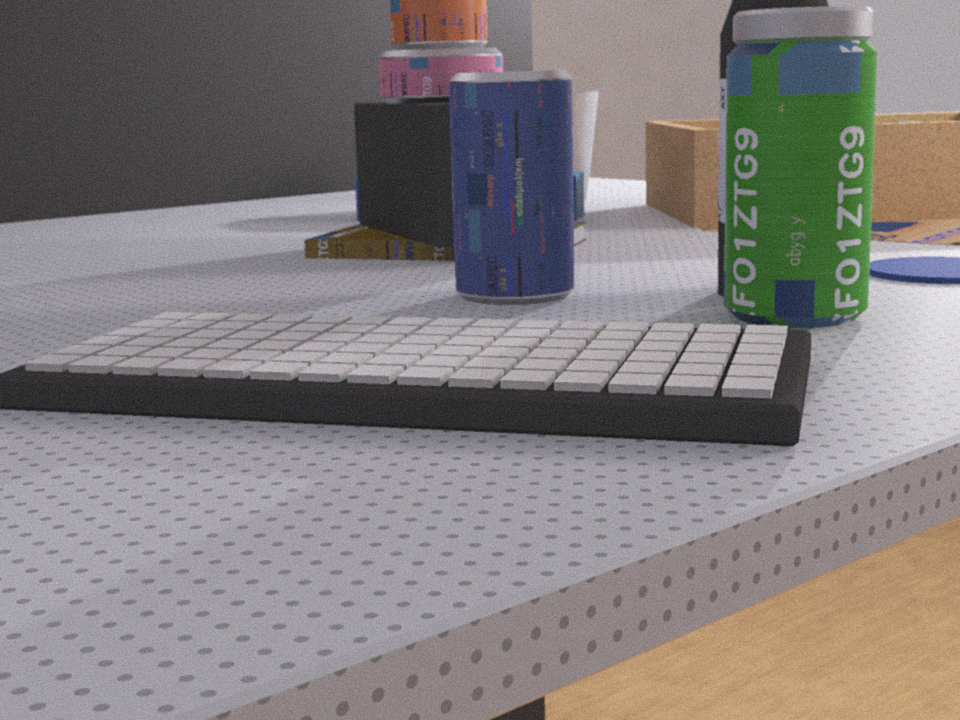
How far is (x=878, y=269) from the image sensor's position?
0.757m

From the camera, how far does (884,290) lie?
710 millimetres

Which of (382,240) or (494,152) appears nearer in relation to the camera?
(494,152)

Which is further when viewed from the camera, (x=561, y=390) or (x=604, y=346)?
(x=604, y=346)

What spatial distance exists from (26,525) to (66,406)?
130 mm

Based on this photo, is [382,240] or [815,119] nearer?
[815,119]

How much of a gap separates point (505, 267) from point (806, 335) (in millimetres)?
204

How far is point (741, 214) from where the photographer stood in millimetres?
615

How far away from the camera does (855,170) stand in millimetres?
598

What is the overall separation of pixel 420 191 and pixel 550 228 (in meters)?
0.187

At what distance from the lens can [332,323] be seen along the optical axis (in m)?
0.570

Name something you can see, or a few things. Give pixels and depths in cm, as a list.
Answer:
- can (430, 72): 86.2 cm

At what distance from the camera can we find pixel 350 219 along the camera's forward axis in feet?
3.772

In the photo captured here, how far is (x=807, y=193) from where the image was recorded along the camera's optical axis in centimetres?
59.5

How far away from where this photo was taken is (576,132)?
122.4 cm

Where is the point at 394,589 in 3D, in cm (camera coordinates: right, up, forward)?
(-2.1, -5.5, 31.5)

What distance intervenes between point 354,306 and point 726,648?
165.8 cm

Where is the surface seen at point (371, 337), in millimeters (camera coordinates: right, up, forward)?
(-44, 9, 534)
